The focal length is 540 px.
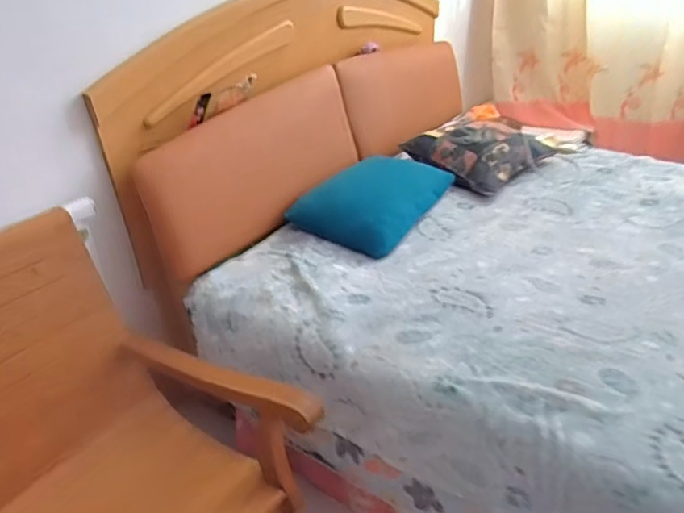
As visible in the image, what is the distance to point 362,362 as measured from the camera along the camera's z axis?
3.521ft

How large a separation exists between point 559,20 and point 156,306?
1887mm

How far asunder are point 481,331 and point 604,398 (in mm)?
258

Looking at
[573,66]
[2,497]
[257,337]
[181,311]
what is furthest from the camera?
[573,66]

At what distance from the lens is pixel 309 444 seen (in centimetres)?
125.0

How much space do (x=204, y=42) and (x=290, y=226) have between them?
0.512m

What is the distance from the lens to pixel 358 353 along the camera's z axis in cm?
108.7

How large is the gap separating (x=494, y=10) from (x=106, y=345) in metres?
1.979

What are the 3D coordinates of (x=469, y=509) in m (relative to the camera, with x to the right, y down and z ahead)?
(0.241, 0.476, 1.011)

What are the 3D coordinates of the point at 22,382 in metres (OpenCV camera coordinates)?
(-0.601, 0.238, 1.012)

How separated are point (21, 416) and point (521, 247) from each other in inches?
45.74

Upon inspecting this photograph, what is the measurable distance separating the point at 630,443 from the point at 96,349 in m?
0.993

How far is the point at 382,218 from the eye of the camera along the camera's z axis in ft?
4.568

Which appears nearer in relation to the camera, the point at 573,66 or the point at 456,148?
the point at 456,148

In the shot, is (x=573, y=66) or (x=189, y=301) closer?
(x=189, y=301)

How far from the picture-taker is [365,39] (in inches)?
69.52

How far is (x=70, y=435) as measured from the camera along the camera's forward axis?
3.431 ft

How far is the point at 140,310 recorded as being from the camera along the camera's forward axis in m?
1.354

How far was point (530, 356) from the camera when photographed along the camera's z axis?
1037 millimetres

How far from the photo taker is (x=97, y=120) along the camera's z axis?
1.164m

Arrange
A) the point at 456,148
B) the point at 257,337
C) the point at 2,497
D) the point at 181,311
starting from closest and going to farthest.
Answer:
the point at 2,497 < the point at 257,337 < the point at 181,311 < the point at 456,148

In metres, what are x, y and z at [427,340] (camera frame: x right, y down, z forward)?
(0.174, 0.171, 1.089)

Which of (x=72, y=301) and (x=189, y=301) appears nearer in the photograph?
(x=72, y=301)
